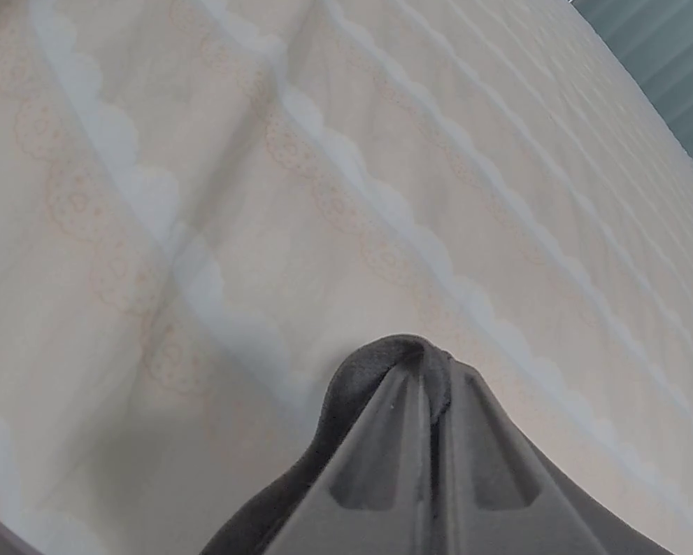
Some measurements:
Can you tell how far pixel <638, 187> is from the camera? Answer in centimetres.
32.4 centimetres.
I need the depth offset of pixel <672, 85> relative to pixel <439, 245>, please. Answer in centimetres.
64.1 centimetres.
Please report the distance between the lens and pixel <427, 45>. Answer in centimetres.
21.2 centimetres.
Need the farther of pixel <540, 304> and pixel <135, 431> from the camera.
Pixel <540, 304>.
Would you say pixel <422, 21> sits under 30 centimetres away from the camera?
Yes.
